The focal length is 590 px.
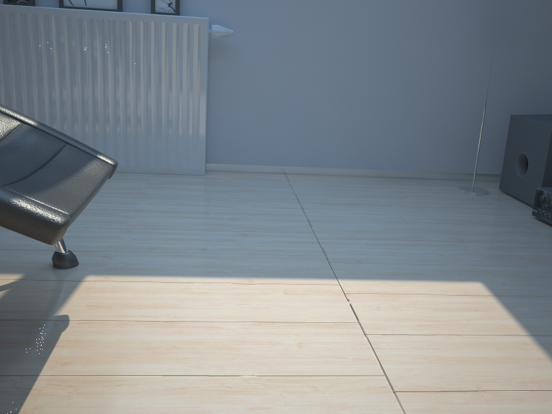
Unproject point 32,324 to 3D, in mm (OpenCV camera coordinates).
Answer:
(-588, 283, 1416)

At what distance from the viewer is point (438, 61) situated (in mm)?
3180

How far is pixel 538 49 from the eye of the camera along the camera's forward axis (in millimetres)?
3212

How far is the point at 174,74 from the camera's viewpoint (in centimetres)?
295

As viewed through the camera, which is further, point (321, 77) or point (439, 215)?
point (321, 77)

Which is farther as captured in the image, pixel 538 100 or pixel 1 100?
pixel 538 100

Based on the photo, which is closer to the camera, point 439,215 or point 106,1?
point 439,215

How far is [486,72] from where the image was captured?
10.6 ft

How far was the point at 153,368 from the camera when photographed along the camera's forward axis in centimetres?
126

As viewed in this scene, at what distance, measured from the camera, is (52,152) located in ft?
4.82

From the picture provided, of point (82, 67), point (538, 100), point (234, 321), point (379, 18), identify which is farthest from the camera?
point (538, 100)

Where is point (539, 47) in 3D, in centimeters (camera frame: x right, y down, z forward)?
(145, -88, 321)

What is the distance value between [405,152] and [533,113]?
760mm

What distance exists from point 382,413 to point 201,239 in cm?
110

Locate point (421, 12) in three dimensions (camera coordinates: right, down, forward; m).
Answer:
(0.77, -1.03, 3.10)

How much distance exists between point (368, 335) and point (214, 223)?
38.9 inches

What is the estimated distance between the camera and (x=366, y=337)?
57.0 inches

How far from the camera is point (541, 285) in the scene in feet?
6.06

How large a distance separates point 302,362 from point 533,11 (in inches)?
105

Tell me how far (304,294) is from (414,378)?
48 centimetres

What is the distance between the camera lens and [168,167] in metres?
3.07

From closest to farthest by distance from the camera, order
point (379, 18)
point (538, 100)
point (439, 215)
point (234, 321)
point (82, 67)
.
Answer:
1. point (234, 321)
2. point (439, 215)
3. point (82, 67)
4. point (379, 18)
5. point (538, 100)

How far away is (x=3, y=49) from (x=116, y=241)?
56.5 inches
